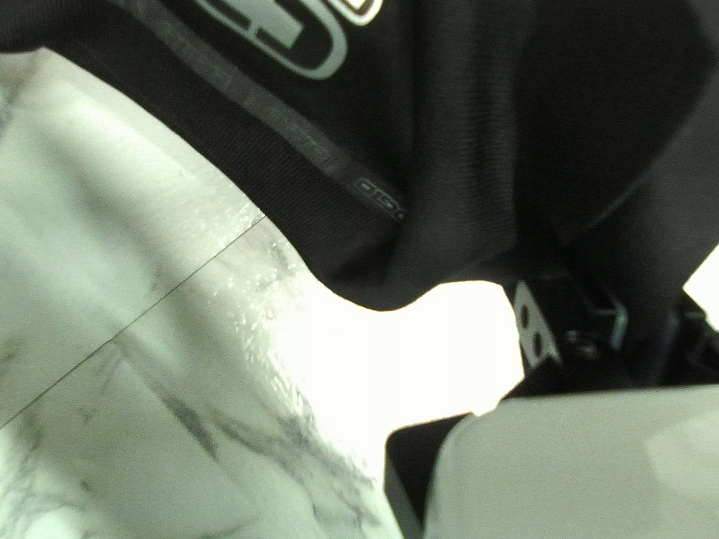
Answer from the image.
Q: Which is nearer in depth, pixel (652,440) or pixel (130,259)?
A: pixel (652,440)
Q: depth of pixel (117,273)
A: 24.6 cm
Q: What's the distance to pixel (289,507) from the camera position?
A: 26.5 cm
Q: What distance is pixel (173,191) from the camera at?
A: 23.1 cm
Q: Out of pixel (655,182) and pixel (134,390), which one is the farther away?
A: pixel (134,390)
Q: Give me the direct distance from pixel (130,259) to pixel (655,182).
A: 21.0 cm
